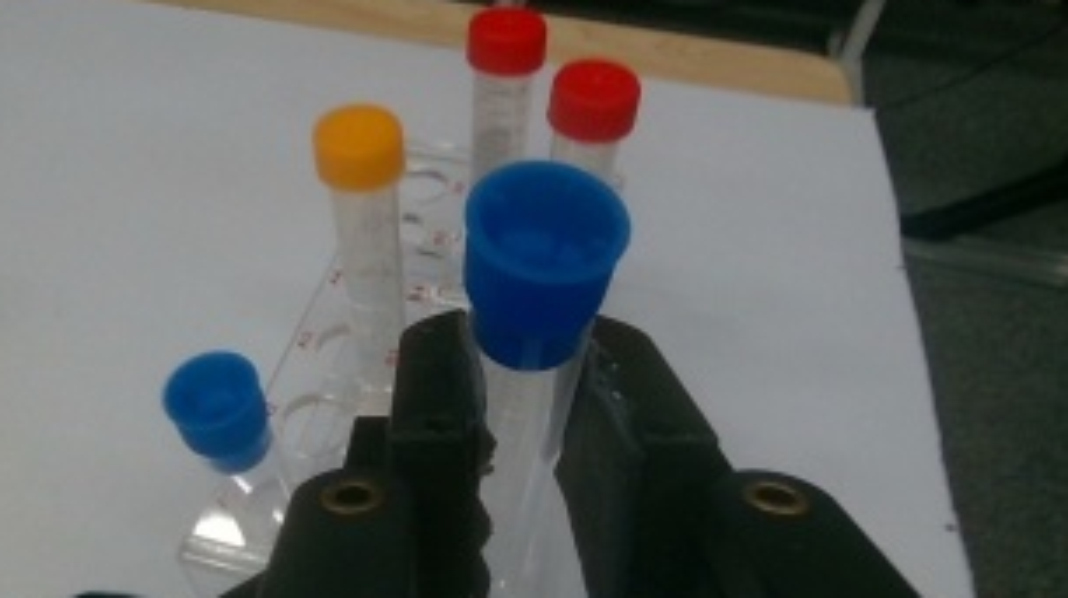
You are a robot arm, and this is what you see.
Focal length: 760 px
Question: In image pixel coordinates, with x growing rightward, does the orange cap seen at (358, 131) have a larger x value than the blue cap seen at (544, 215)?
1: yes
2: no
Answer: 2

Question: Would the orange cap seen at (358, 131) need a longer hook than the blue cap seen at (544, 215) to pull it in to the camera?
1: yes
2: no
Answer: 1

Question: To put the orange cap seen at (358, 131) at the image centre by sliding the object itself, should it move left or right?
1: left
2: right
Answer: 2

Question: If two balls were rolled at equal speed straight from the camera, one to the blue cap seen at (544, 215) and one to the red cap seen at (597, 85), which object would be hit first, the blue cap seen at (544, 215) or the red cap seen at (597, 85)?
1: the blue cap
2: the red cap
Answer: 1

